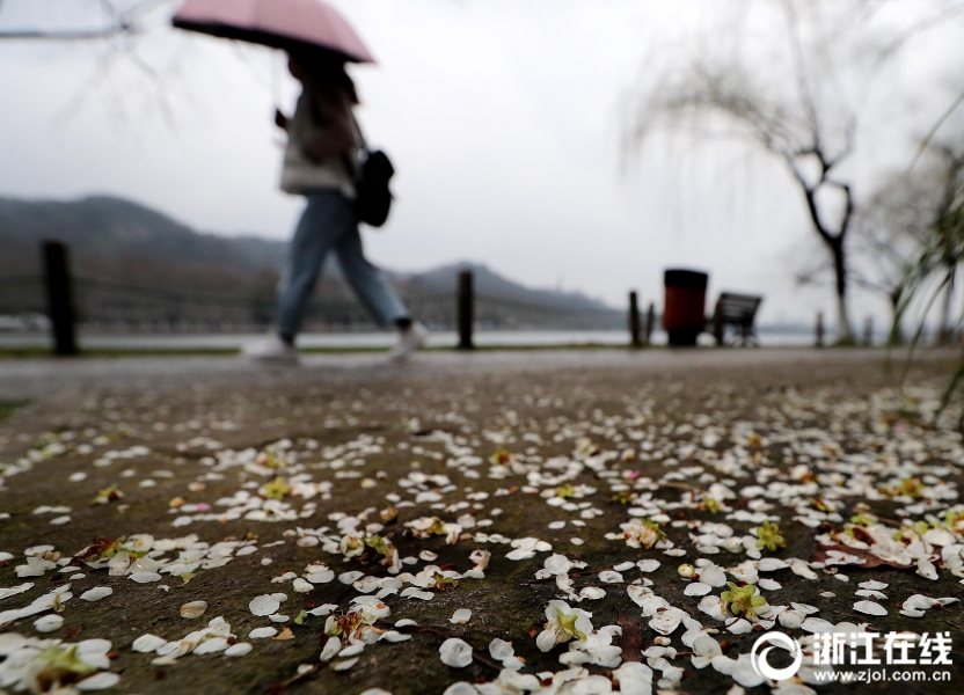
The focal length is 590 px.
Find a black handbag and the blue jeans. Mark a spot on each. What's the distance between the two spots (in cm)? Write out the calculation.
Black handbag: pixel (371, 182), depth ~ 303.9 cm
Blue jeans: pixel (312, 254), depth ~ 306.0 cm
Gap across the image ~ 47.8 cm
Depth gap = 306.0 - 303.9 = 2.1 cm
Straight-line distance = sqrt(gap across the image**2 + depth gap**2) = sqrt(47.8**2 + 2.1**2) = 47.8 cm
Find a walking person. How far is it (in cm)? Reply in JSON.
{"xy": [328, 211], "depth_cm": 305.2}
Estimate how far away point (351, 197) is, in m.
3.105
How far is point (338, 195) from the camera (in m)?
3.072
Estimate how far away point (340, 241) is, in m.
3.206
